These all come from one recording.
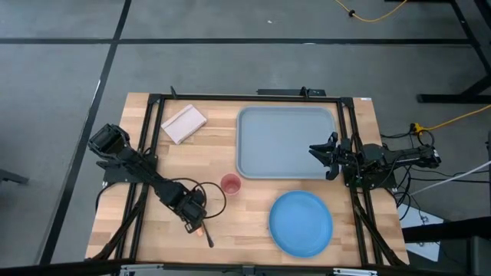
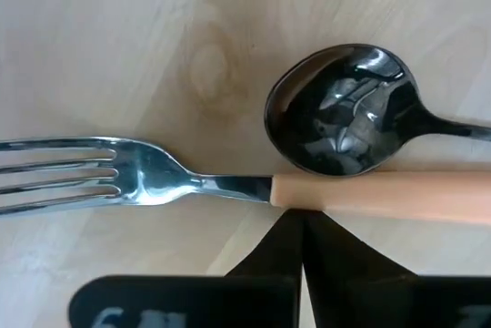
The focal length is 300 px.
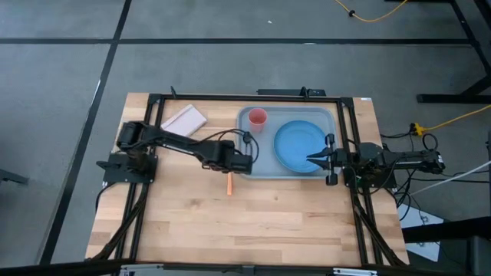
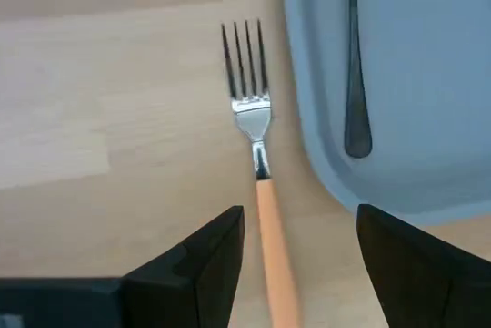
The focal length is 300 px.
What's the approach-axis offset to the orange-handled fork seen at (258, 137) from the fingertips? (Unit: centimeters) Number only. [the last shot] 6.6
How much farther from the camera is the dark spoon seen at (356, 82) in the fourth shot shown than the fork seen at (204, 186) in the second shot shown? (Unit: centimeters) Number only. 7.1
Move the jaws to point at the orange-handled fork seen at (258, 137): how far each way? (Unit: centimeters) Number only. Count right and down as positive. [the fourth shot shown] [-1.6, -1.4]
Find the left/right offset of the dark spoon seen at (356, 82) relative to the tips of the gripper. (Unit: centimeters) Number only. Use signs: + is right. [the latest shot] 3.9
